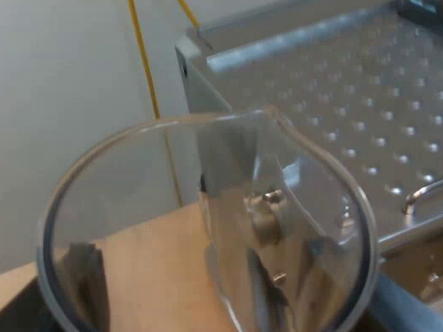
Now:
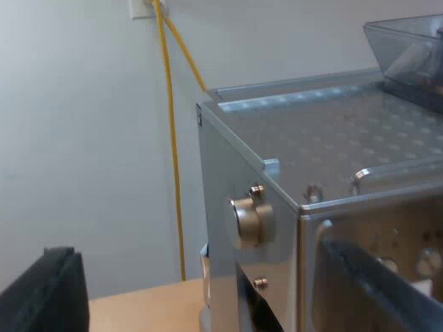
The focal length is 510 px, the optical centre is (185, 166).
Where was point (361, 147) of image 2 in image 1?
[395, 122]
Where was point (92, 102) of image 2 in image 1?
[44, 11]
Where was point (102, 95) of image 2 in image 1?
[54, 1]
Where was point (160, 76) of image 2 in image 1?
out of view
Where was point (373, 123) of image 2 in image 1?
[400, 76]
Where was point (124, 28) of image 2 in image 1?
out of view
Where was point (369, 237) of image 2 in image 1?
[424, 259]
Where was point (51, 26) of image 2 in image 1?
out of view
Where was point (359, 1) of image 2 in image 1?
out of view
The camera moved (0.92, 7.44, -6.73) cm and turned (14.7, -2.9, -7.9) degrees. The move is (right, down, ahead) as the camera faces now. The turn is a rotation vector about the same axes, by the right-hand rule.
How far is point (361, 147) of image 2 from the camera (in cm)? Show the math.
Same point in image 1: (395, 122)
Lens distortion: small
Corrected for the turn = (395, 122) rotated by (-14.7, 2.9, 7.9) degrees = (425, 287)
Parallax in y = 287 - 147 = 140 px
Pixels from centre = 287 - 166 = 121 px
Depth = (focal length * move down - pixels from centre * move ahead) / parallax = (510 * 7.44 - 121 * (-6.73)) / 140 = (3794.4 - (-814.33)) / 140 = 4608.73 / 140 = 32.9 cm
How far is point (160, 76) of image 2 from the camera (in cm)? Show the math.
Same point in image 1: out of view, so can't triangulate
Estimated depth ~ 115.7 cm
